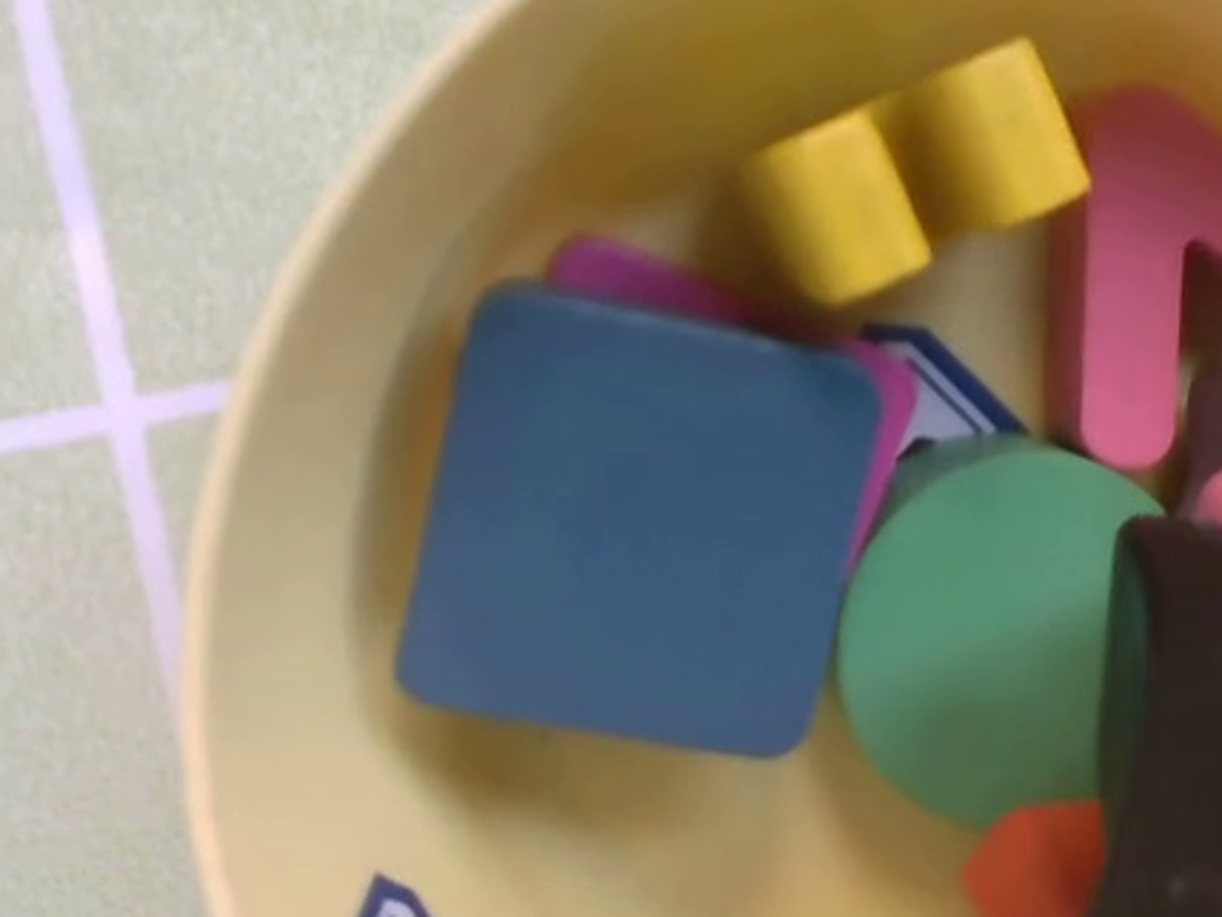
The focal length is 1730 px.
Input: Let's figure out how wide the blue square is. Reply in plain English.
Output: The blue square measures 3.1 centimetres across.
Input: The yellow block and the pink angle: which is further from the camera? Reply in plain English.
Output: From the camera's viewpoint, the farther of the yellow block and the pink angle is the pink angle.
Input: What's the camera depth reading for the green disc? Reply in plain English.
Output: The depth at the green disc is 14.5 centimetres.
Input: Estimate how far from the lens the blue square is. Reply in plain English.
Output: The depth of the blue square is 12.9 centimetres.
